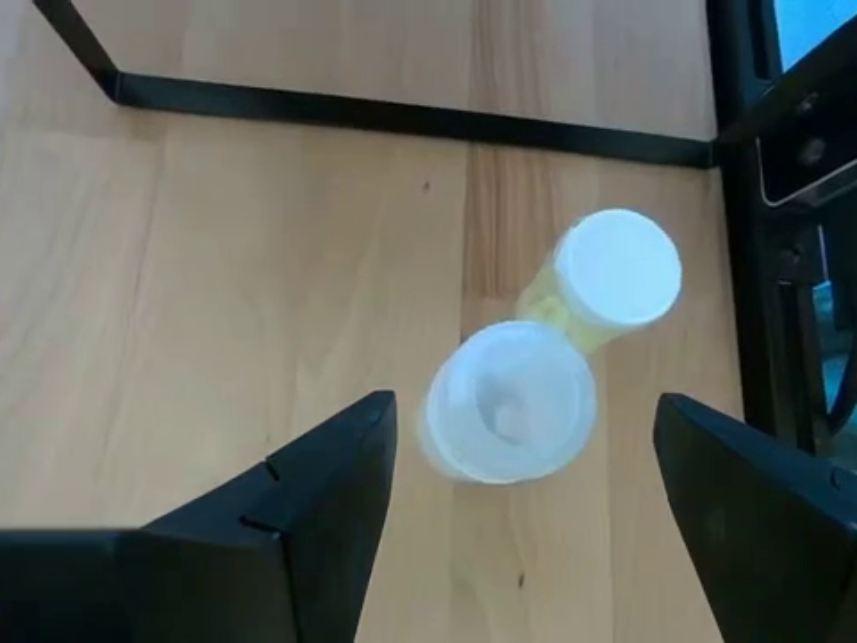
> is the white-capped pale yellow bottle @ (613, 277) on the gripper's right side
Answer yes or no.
yes
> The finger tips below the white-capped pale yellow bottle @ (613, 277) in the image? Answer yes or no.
Yes.
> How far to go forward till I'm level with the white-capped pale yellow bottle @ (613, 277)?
The white-capped pale yellow bottle @ (613, 277): 2.4 cm.
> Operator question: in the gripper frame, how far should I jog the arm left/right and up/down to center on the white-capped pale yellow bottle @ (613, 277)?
Go 2.0 cm to the right and 2.3 cm up.
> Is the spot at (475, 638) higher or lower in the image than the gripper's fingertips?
The spot at (475, 638) is lower in the image.
